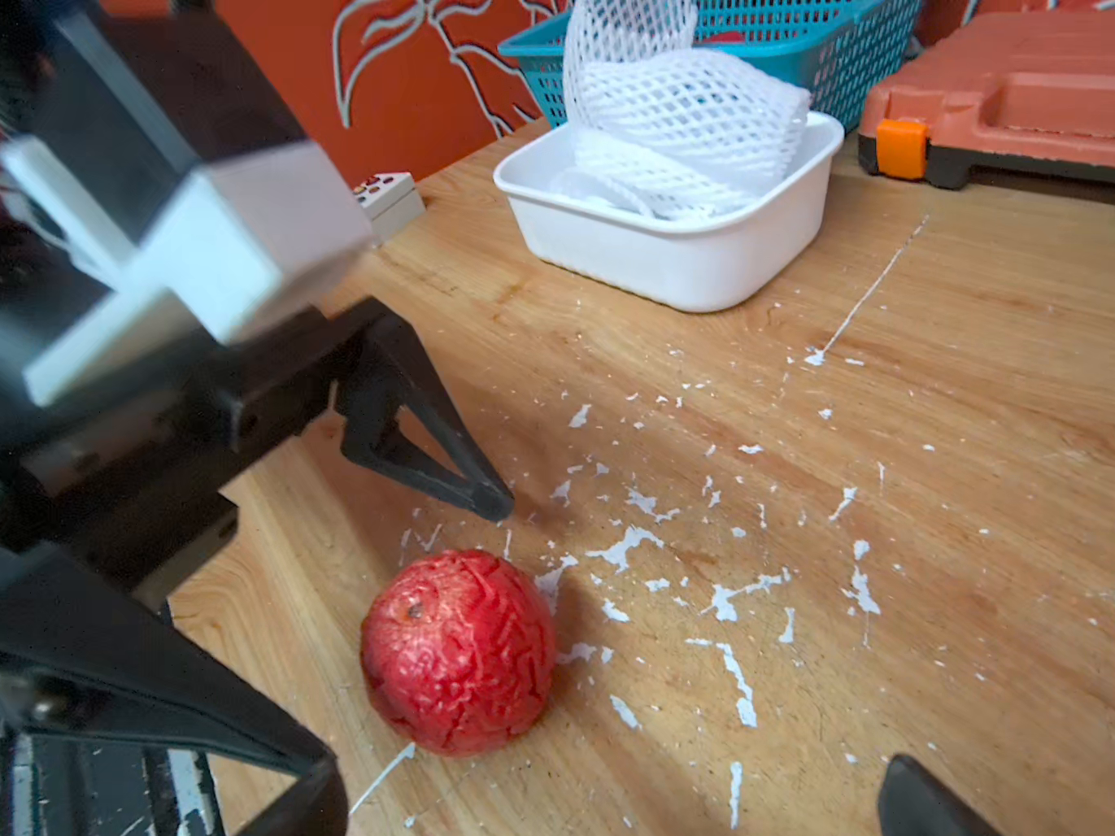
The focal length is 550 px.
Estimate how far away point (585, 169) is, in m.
0.38
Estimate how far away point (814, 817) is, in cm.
17.5
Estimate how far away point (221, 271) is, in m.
0.10
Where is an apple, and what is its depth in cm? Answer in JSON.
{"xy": [459, 650], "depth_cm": 17.2}
